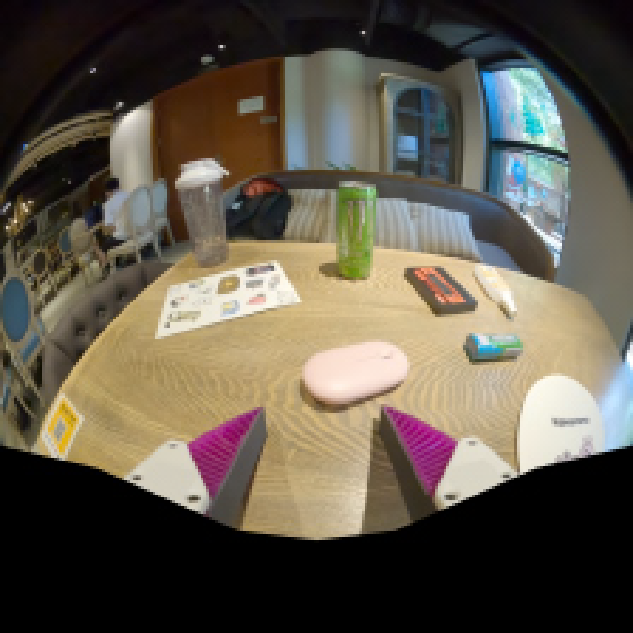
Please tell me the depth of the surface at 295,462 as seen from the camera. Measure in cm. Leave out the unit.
16.8
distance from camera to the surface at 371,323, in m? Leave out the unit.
0.302
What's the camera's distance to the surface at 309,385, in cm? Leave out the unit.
21.0
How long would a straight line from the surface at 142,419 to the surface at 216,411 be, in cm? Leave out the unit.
8.7
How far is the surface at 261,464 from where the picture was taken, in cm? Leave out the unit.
16.5
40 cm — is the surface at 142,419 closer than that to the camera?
Yes.
